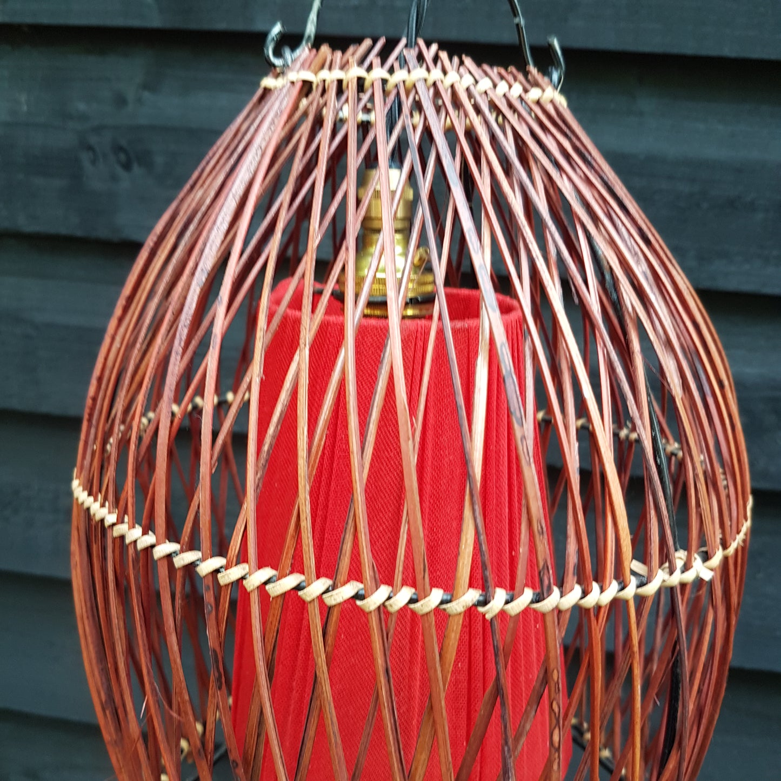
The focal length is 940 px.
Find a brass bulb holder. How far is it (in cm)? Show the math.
Pixel: (401, 245)
Edges: (375, 169), (404, 316)
Span in pixels = sqrt((404 - 375)^2 + (316 - 169)^2) = 150 px
Physical span: about 6.0 cm
Distance = focal length * physical span / span in pixels = 940 * 6.0 / 150 = 37.6 cm
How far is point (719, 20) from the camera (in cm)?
50.8
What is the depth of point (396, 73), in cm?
32.4
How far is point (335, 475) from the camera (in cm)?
34.0
